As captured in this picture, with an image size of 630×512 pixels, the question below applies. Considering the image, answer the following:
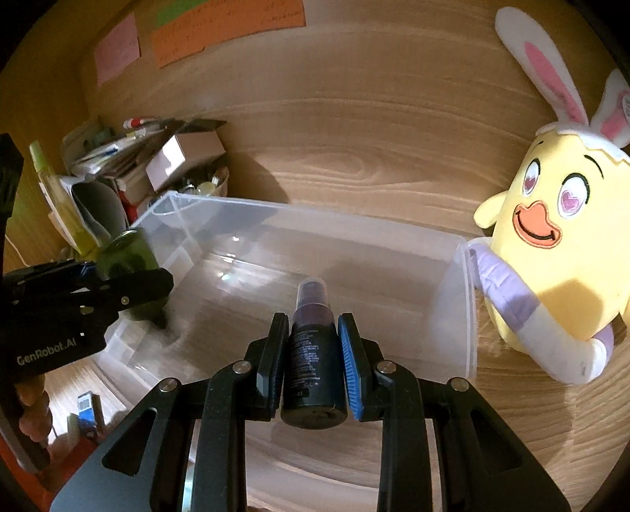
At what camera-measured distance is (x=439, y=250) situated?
0.475 feet

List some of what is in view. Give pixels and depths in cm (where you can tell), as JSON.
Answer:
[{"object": "small dark spray bottle", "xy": [312, 354], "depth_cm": 9.1}, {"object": "clear plastic storage bin", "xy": [275, 244]}]

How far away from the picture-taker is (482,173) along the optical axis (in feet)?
0.60

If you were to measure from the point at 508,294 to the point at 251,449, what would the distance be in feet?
0.61

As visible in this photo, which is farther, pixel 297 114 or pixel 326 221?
pixel 297 114

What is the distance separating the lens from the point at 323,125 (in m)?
0.21

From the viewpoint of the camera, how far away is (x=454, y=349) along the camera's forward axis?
4.10 inches

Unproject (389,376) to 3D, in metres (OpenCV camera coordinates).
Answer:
(0.026, 0.037, 0.070)

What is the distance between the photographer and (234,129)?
0.24m

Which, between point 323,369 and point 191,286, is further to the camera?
point 191,286

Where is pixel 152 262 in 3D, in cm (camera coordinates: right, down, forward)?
(-10.3, 0.0, 13.4)

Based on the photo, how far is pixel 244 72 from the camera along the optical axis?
0.619 ft

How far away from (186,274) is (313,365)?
19.8cm

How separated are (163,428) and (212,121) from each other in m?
0.29

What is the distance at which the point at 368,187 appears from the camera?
0.813ft

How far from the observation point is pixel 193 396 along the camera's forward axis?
6.5 cm

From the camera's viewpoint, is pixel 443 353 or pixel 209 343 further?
pixel 209 343

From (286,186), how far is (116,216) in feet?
0.74
